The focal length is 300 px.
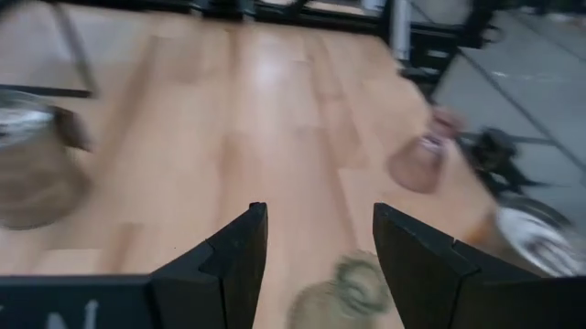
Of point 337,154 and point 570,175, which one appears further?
point 570,175

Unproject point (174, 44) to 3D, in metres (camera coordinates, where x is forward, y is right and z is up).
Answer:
(0.522, -0.215, 0.219)

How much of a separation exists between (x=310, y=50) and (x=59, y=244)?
507 mm

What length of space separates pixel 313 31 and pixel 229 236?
666mm

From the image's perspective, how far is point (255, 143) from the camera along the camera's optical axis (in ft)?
1.232

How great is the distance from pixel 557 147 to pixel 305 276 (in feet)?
8.191

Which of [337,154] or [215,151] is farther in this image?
[337,154]

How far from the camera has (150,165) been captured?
325 mm

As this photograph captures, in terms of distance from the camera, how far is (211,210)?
0.976 feet

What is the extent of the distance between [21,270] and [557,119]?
10.126 feet

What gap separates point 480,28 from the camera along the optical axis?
2.340ft

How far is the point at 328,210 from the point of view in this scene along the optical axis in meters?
0.320

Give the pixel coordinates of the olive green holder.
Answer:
(343, 285)

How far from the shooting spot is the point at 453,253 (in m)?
0.067

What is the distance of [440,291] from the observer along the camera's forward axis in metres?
0.065

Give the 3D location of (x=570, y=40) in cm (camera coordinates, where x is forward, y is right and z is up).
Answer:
(346.8, 324.7, 150.0)

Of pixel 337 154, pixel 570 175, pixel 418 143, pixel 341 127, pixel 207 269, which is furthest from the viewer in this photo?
pixel 570 175

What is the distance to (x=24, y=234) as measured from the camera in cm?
25.3
